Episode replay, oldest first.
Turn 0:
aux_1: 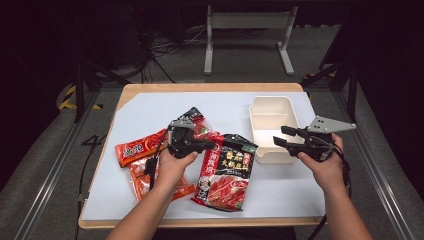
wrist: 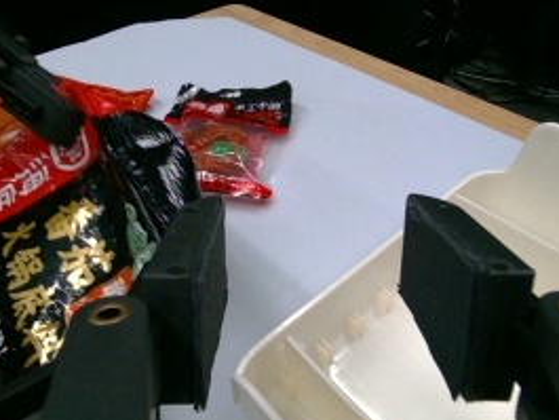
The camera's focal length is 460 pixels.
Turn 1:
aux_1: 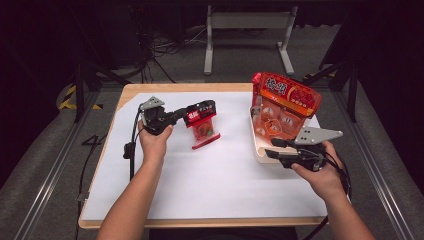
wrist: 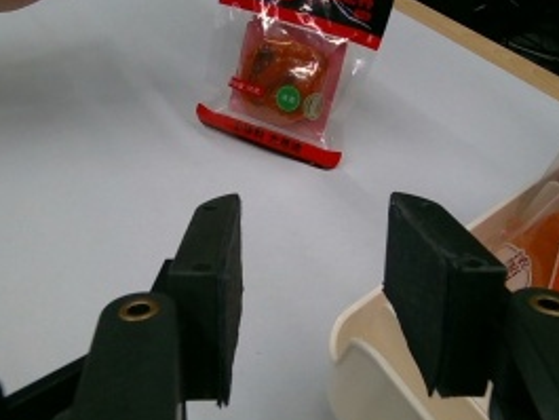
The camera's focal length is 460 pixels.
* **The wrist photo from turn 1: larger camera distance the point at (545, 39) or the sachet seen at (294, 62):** the point at (545, 39)
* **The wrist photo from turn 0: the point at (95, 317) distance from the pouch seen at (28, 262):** 188mm
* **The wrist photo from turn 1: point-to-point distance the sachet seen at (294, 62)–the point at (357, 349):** 235mm
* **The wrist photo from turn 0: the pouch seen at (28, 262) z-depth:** 227mm
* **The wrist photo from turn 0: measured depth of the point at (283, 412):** 214mm
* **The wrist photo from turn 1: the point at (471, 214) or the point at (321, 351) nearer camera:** the point at (321, 351)
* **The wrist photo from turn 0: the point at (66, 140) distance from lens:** 227mm
